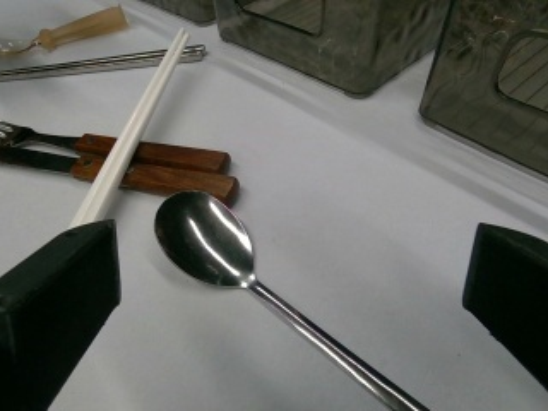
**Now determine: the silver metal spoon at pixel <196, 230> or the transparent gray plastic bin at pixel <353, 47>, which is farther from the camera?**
the transparent gray plastic bin

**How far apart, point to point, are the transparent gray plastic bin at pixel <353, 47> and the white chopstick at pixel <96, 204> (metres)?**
approximately 0.166 m

